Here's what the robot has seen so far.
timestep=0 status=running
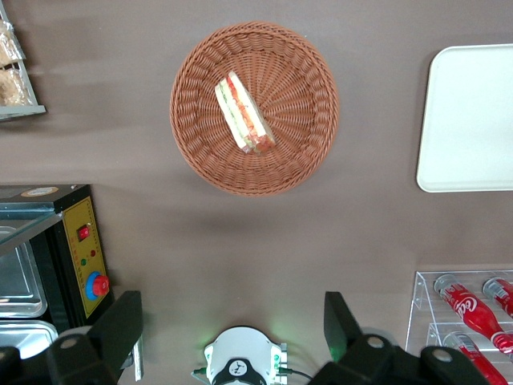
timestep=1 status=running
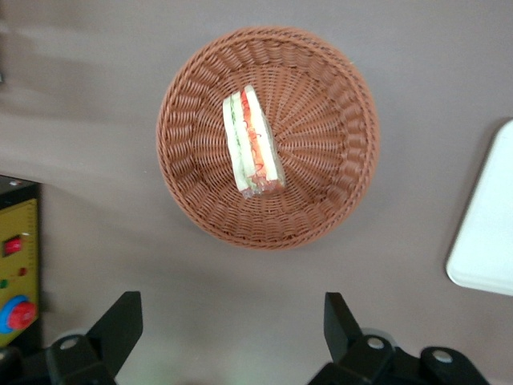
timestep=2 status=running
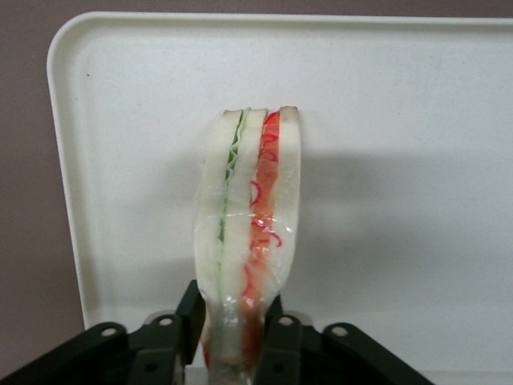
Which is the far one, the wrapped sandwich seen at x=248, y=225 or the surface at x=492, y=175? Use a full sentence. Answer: Looking at the wrapped sandwich seen at x=248, y=225 and the surface at x=492, y=175, the one further back is the surface at x=492, y=175.
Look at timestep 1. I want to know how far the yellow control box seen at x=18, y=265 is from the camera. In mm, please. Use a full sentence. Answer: Looking through the camera, the yellow control box seen at x=18, y=265 is about 486 mm away.
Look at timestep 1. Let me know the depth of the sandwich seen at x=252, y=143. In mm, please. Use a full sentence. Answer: The sandwich seen at x=252, y=143 lies at roughly 368 mm from the camera.
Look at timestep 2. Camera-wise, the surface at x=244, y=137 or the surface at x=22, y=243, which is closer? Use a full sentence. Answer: When the surface at x=244, y=137 and the surface at x=22, y=243 are compared by distance to the camera, the closer is the surface at x=244, y=137.
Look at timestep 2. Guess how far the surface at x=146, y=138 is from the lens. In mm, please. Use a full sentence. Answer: The distance between the lens and the surface at x=146, y=138 is 198 mm.
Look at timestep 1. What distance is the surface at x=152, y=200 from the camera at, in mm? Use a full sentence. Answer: The camera is separated from the surface at x=152, y=200 by 501 mm.
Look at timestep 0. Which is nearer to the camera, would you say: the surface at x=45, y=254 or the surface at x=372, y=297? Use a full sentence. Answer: Looking at the surface at x=45, y=254 and the surface at x=372, y=297, the camera sits closer to the surface at x=45, y=254.
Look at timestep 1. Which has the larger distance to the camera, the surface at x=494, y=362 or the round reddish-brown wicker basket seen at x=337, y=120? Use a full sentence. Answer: Looking at the surface at x=494, y=362 and the round reddish-brown wicker basket seen at x=337, y=120, the one further back is the surface at x=494, y=362.
